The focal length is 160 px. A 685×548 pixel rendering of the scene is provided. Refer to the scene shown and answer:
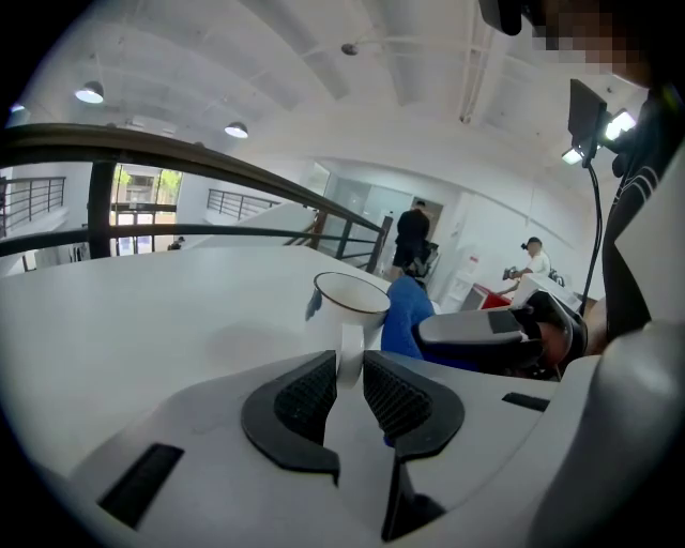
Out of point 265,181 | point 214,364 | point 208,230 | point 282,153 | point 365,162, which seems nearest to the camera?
point 214,364

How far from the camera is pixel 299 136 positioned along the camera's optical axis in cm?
316.2

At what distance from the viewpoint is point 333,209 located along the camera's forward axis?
40.19 inches

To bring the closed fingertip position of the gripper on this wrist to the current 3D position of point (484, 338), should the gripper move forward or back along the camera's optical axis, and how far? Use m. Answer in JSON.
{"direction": "back", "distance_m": 0.024}

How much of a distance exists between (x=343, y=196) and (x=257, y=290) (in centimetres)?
532.6

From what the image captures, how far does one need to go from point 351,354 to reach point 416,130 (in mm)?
3749

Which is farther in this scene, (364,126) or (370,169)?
(370,169)

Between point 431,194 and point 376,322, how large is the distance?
4.770 m

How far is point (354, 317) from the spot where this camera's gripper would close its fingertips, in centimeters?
2.4

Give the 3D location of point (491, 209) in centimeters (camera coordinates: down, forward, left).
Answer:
(-111.3, 212.2, -247.7)

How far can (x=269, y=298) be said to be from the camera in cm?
26.2

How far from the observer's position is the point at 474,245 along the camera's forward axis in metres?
2.331

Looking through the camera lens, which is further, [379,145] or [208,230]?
[379,145]

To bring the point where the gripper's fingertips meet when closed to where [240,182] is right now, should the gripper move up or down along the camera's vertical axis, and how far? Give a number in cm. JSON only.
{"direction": "up", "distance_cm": 36.9}

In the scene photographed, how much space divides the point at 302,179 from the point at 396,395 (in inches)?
179.67

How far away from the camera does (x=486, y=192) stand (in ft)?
6.817

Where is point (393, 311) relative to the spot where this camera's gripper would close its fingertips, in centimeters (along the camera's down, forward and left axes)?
(-2.0, 2.7, -3.2)

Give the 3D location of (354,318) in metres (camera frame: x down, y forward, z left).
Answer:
(0.035, 0.125, -0.006)

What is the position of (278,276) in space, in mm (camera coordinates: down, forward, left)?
(6, 350, 155)

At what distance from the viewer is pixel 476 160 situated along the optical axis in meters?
2.018

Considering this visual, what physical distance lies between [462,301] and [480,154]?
264.4 centimetres

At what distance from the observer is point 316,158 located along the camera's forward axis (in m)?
3.345

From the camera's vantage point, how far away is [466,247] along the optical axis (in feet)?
7.876

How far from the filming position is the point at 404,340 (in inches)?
4.49

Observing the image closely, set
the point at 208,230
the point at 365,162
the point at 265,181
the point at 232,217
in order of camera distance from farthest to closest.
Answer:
the point at 232,217
the point at 365,162
the point at 265,181
the point at 208,230

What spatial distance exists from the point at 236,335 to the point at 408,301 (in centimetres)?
19.8

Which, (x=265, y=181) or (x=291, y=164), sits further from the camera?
(x=291, y=164)
